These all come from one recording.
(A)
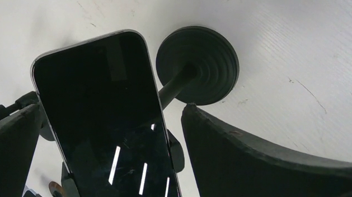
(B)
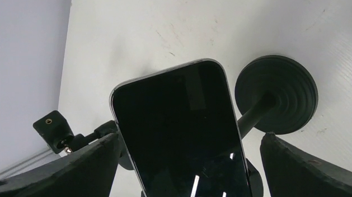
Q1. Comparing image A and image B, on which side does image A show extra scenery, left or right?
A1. Right.

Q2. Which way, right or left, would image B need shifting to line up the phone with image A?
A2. Left.

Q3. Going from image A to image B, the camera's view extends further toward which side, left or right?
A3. Left.

